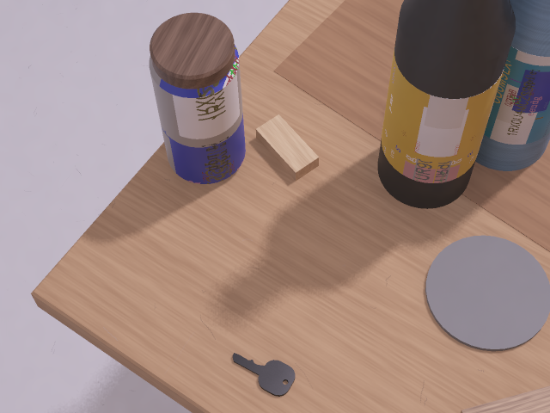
Measured from the camera, the key is 722 millimeters away.
The span of the block seen at (287, 147) along its longest direction is 56 millimeters.
The estimated width of the block seen at (287, 147) is 27 millimeters.
